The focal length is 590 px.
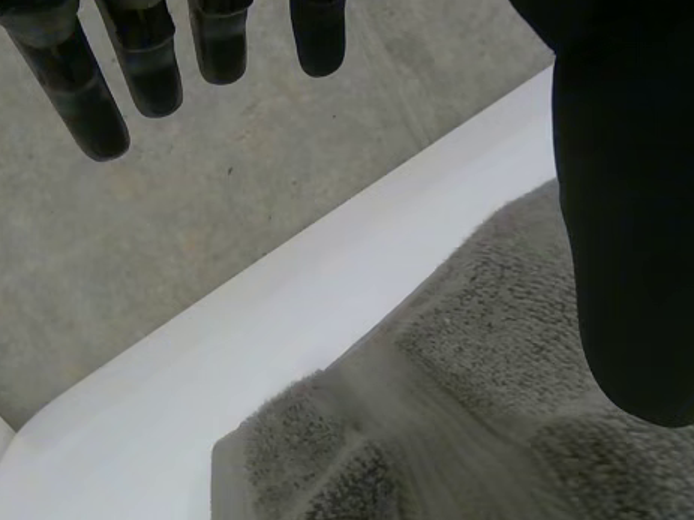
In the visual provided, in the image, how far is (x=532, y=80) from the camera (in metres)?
0.70

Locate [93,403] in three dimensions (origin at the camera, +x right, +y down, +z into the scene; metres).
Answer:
(-0.236, 0.134, 0.536)

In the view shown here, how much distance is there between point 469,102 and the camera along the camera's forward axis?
0.71 metres

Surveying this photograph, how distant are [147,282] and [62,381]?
0.483 feet

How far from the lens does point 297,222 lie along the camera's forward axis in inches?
26.65

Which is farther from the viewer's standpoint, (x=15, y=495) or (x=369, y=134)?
(x=369, y=134)

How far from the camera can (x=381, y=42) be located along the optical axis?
665 millimetres

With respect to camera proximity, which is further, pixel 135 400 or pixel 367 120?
pixel 367 120

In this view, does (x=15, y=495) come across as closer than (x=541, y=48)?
Yes

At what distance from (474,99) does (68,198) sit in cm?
46.6

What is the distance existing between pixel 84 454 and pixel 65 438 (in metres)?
0.07

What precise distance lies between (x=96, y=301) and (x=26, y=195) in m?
0.13

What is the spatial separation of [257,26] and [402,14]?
0.16 meters

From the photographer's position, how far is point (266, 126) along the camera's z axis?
648 millimetres

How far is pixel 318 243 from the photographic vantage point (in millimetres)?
588

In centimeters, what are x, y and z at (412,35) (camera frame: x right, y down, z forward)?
(7.3, -25.0, 67.3)

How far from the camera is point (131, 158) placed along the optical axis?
61.6cm

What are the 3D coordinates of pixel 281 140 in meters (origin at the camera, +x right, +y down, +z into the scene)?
(-0.072, -0.131, 0.655)

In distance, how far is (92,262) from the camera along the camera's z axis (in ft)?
2.06

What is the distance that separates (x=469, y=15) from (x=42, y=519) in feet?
2.12

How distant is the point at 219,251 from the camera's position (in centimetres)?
66.1
